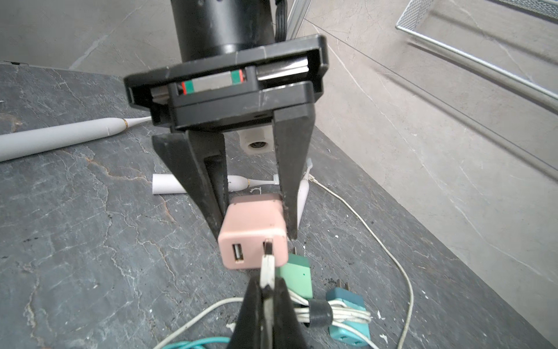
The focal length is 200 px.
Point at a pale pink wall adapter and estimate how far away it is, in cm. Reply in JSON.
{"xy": [254, 224], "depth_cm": 11.4}
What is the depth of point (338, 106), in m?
0.616
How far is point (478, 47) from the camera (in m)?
0.391
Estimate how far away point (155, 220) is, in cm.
23.2
